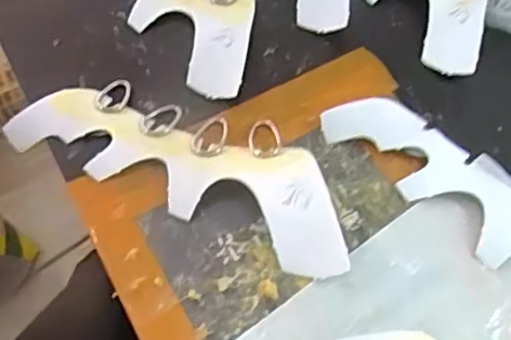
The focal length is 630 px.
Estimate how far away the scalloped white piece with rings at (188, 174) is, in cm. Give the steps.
Edge pixels: (13, 116), (349, 268)
Physical span ≈ 22.2 cm
Span in pixels = √((349 − 13)² + (268 − 116)²) = 369 px
Distance = focal length × physical span ÷ span in pixels = 630 × 22.2 ÷ 369 = 37.9 cm
